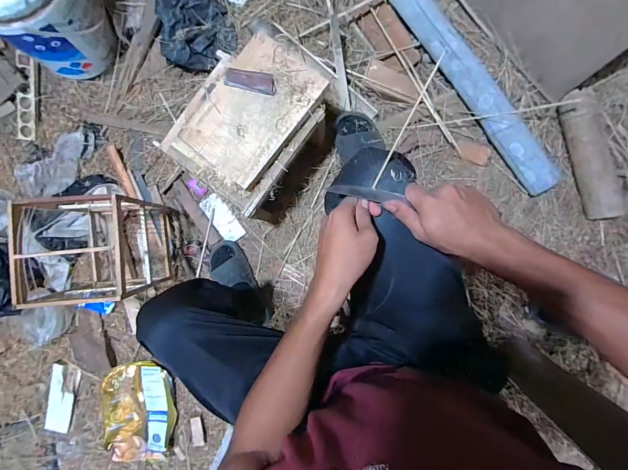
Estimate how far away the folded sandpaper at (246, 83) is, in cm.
66.9
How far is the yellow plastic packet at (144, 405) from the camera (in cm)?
97.9
